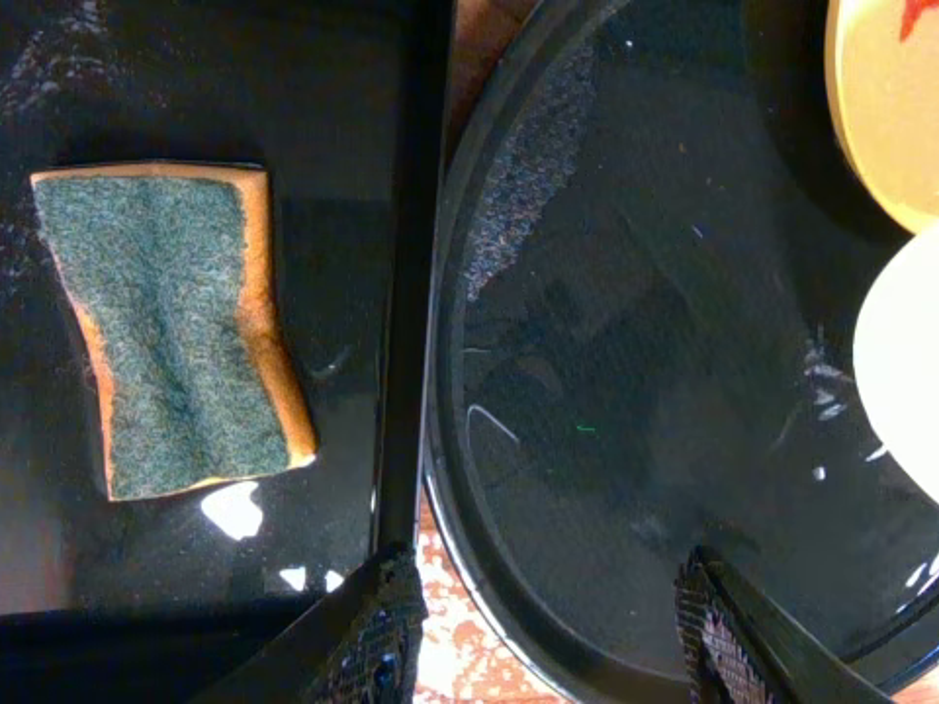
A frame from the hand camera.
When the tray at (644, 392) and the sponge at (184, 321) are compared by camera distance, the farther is the tray.
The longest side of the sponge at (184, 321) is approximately 9.0cm.
